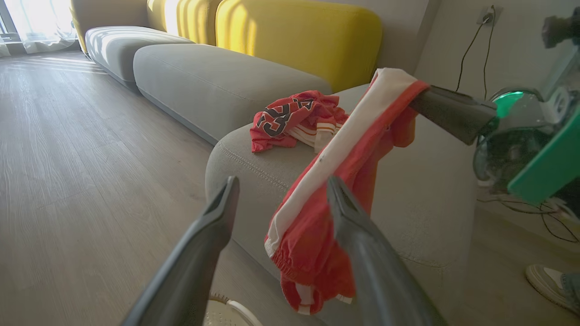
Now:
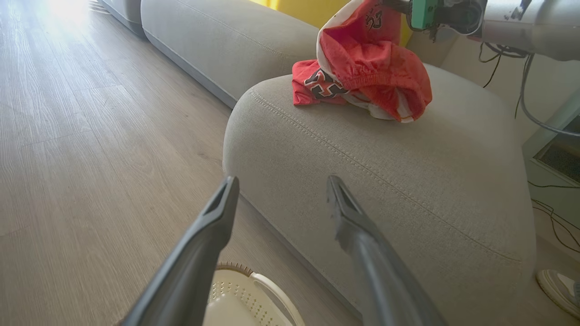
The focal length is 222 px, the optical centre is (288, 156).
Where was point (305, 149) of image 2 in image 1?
[261, 190]
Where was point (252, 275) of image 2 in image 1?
[228, 302]
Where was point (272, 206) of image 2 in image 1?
[247, 239]
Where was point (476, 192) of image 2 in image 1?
[400, 210]
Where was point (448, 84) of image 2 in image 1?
hidden
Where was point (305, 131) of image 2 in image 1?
[260, 174]
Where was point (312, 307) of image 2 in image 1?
out of view
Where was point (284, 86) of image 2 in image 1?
[245, 136]
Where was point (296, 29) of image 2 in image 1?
[267, 74]
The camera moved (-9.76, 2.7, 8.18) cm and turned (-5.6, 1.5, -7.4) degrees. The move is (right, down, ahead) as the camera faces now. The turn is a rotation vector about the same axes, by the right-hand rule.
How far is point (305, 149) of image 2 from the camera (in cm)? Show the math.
Match in image 1: (261, 190)
Lens distortion: small
With the camera's turn undone = (261, 190) rotated by (5.6, -1.5, 7.4) degrees = (253, 164)
Shift in x = 253 − 305 = -52 px
Pixels from centre = 253 − 288 = -35 px
Depth = (focal length × move right − pixels from centre × move ahead) / shift = (222 × (-9.76) − (-35) × 8.18) / (-52) = (-2166.72 − (-286.3)) / (-52) = -1880.42 / (-52) = 36.2 cm
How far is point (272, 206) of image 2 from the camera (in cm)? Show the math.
Match in image 1: (247, 239)
Lens distortion: small
With the camera's turn undone = (247, 239) rotated by (5.6, -1.5, 7.4) degrees = (234, 209)
Shift in x = 234 − 272 = -38 px
Pixels from centre = 234 − 288 = -54 px
Depth = (focal length × move right − pixels from centre × move ahead) / shift = (222 × (-9.76) − (-54) × 8.18) / (-38) = (-2166.72 − (-441.72)) / (-38) = -1725 / (-38) = 45.4 cm
